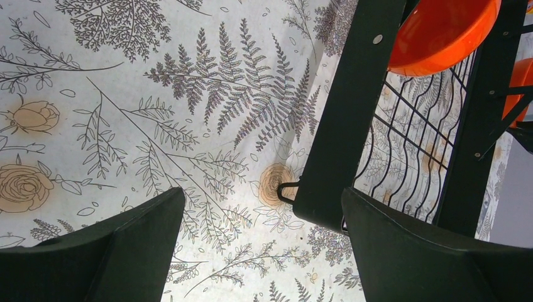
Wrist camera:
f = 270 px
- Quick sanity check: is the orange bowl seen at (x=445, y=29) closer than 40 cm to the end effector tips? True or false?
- True
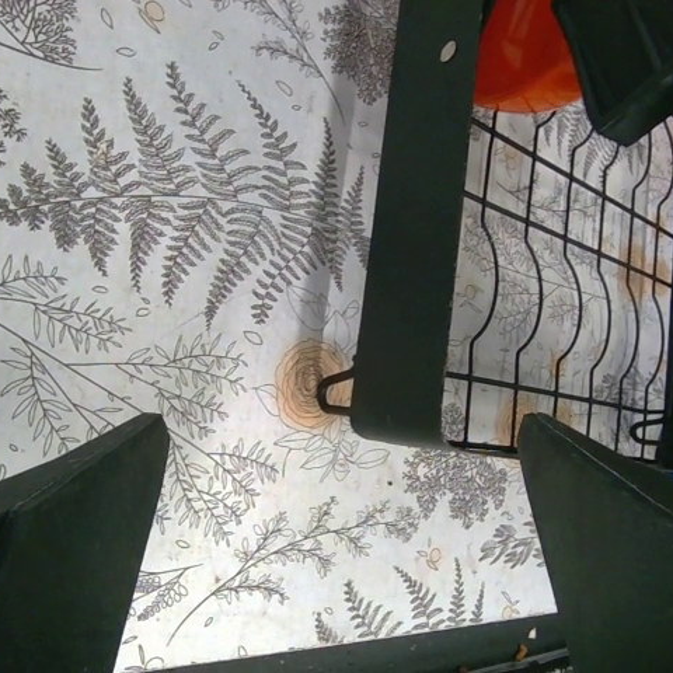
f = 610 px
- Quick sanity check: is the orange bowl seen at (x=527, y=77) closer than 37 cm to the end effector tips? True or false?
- True
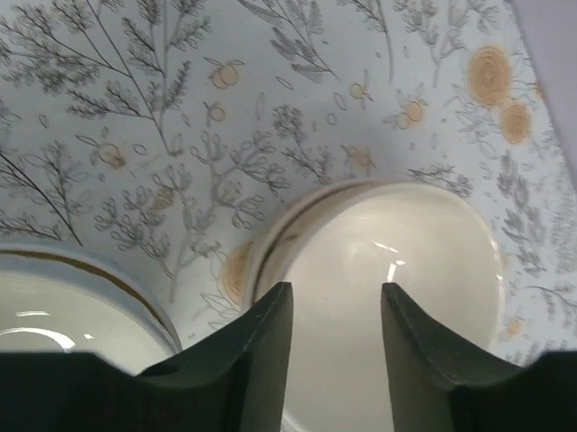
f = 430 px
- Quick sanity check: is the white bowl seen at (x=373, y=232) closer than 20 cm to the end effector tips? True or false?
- True
